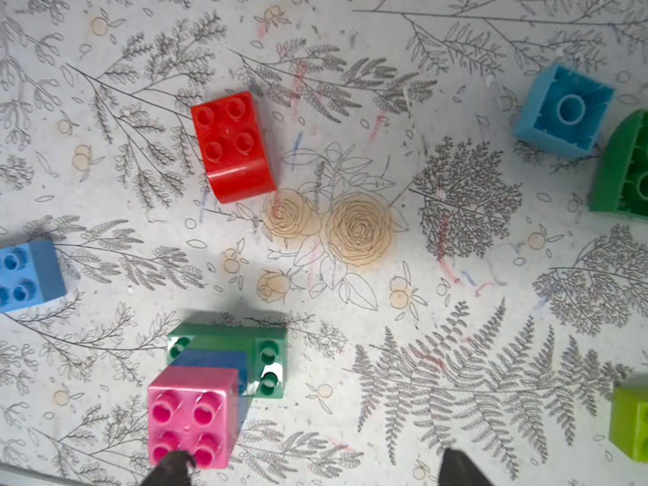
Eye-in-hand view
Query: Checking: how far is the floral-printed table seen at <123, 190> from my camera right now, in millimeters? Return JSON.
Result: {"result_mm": 221}
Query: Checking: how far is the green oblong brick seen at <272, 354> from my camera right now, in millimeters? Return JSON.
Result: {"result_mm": 207}
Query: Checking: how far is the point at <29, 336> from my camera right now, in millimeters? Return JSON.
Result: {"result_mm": 229}
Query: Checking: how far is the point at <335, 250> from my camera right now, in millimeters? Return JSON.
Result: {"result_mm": 222}
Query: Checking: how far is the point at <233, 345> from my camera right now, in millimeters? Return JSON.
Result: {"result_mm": 199}
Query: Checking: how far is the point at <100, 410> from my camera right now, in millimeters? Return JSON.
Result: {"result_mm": 233}
